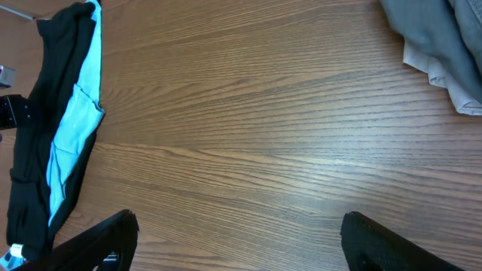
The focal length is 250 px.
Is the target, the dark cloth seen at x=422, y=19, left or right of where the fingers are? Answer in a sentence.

In the photo, the dark cloth seen at x=422, y=19 is found to the right of the gripper.

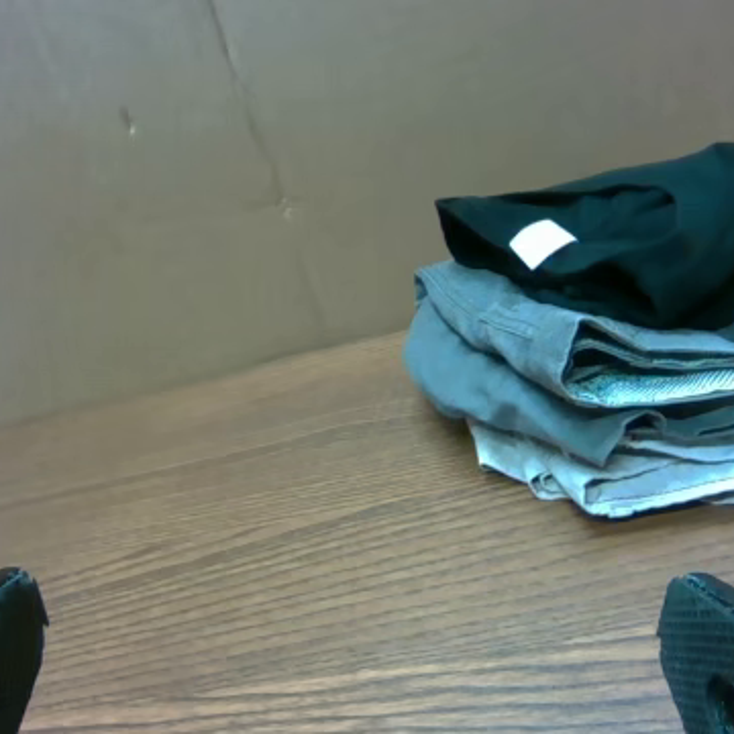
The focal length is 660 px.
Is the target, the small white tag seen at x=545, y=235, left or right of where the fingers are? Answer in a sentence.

In the photo, the small white tag seen at x=545, y=235 is found to the right of the gripper.

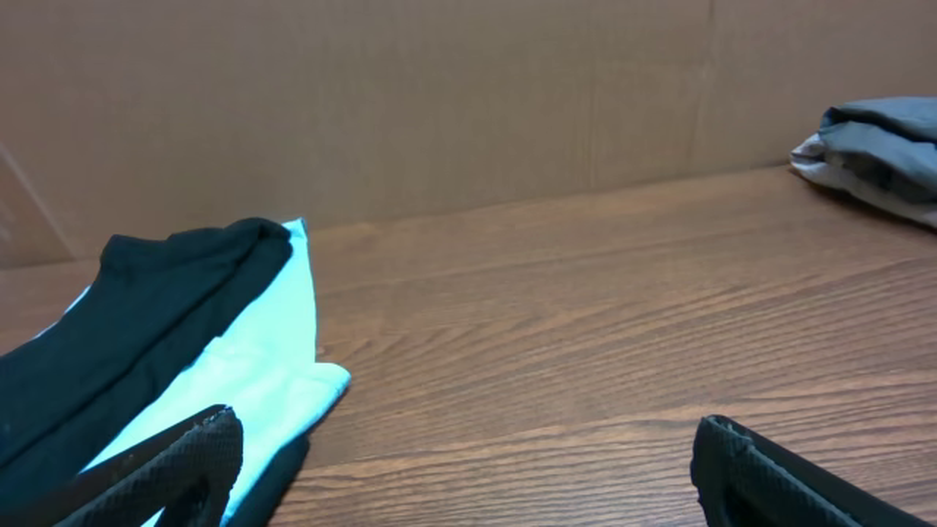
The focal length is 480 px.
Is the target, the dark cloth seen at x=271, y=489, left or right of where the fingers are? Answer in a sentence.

In the photo, the dark cloth seen at x=271, y=489 is found to the left of the gripper.

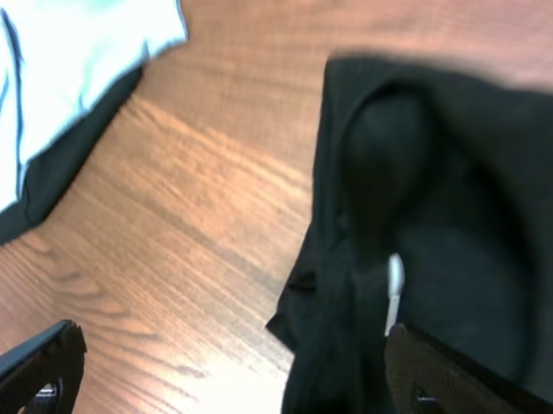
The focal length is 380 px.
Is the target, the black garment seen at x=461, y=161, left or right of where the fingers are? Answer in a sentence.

In the photo, the black garment seen at x=461, y=161 is found to the right of the gripper.

